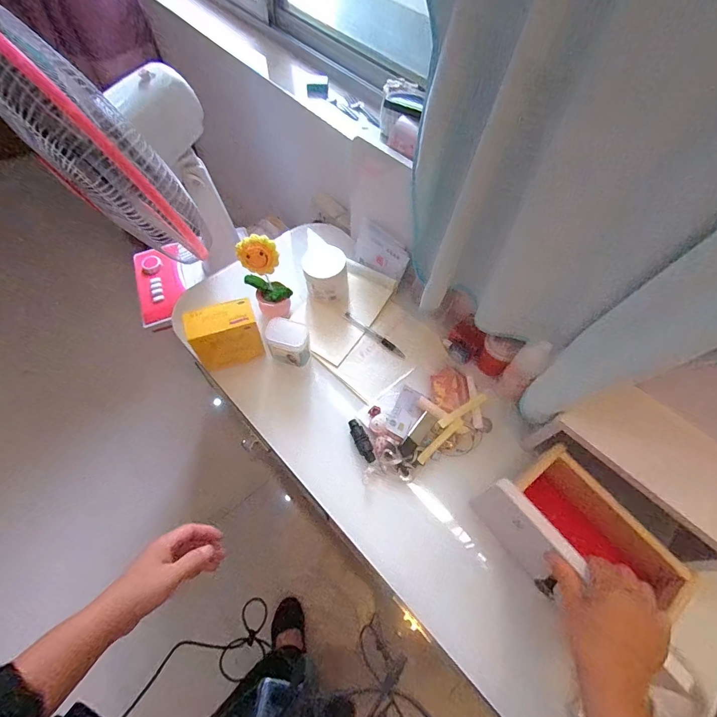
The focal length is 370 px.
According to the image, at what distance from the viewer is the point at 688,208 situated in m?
0.33

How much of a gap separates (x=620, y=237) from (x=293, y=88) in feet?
3.04

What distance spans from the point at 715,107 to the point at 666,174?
0.05 m

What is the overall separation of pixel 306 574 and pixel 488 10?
4.311 feet

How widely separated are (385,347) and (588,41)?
1.466ft

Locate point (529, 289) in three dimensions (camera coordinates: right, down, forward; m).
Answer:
(0.226, -0.091, 0.495)

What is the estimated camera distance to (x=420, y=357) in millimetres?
646

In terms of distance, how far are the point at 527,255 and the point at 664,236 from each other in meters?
0.14

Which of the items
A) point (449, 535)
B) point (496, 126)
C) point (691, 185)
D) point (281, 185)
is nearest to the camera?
point (691, 185)

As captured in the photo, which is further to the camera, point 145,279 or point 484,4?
point 145,279

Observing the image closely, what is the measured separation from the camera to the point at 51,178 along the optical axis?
0.58 meters

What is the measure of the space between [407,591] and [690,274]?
48.5 cm

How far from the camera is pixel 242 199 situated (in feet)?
3.62

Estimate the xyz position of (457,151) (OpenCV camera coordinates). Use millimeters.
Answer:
(110, -230, 416)

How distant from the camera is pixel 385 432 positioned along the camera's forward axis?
565 millimetres

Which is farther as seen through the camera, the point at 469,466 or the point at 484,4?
the point at 469,466

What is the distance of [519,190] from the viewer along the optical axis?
41.8 centimetres

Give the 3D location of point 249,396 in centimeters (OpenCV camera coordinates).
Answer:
(-17.8, 6.2, 61.0)

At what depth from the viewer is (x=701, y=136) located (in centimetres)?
30.0

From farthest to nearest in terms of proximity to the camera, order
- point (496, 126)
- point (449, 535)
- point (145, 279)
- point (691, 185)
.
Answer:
point (145, 279)
point (449, 535)
point (496, 126)
point (691, 185)

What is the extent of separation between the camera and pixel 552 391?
502 millimetres

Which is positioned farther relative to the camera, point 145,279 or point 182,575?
point 145,279

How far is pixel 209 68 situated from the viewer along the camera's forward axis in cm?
89.2
